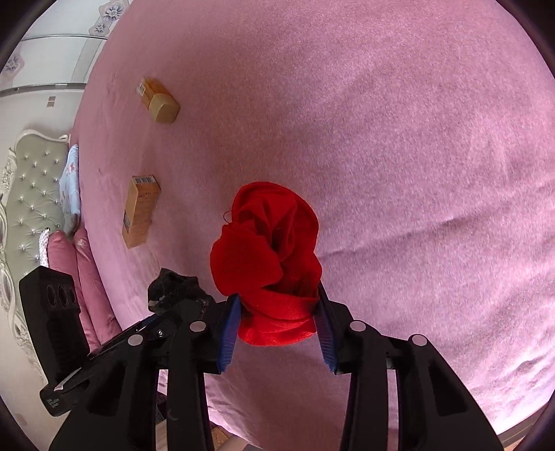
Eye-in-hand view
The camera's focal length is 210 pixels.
Find the distance between the surface at (292, 112) and the camera.
a. 7.8 centimetres
b. 14.3 centimetres
c. 47.2 centimetres
d. 25.9 centimetres
Answer:
b.
depth of the bunched red cloth at (267, 249)
a. 33.1 centimetres
b. 17.9 centimetres
c. 61.1 centimetres
d. 9.7 centimetres
Answer:
d.
What is the depth value of the surface at (317, 121)?
a. 13.5 centimetres
b. 53.7 centimetres
c. 26.9 centimetres
Answer:
a.
Distance of the surface at (353, 121) from the lens?
a. 6.2 centimetres
b. 12.2 centimetres
Answer:
b.
Which one is farther, camera-wise: the surface at (267, 234) or the surface at (224, 200)?
a. the surface at (224, 200)
b. the surface at (267, 234)
Answer:
a.
For this image, is the surface at (404, 342) less than 10 centimetres away from the camera?
a. No
b. Yes
Answer:
b.
Quick one: depth of the surface at (144, 165)?
a. 27.4 centimetres
b. 14.6 centimetres
c. 51.4 centimetres
d. 7.8 centimetres
Answer:
a.
